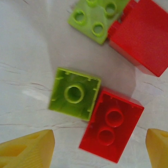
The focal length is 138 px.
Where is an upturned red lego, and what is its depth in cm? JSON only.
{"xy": [111, 126], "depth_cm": 10.1}
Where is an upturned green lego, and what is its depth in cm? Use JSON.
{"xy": [75, 93], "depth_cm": 11.3}
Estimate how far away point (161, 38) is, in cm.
7.9
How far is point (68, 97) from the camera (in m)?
0.101
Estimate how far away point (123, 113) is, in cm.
10.5
